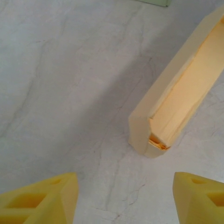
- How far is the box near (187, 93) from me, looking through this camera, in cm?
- approximately 16.4 cm
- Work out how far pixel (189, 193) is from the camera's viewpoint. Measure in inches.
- approximately 2.8 in
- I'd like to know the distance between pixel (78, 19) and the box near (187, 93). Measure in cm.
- approximately 26.3 cm
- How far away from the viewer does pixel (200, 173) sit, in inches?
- approximately 9.4 in
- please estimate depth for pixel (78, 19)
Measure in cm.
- approximately 33.6 cm
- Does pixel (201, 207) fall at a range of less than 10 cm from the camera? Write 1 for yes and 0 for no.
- 1
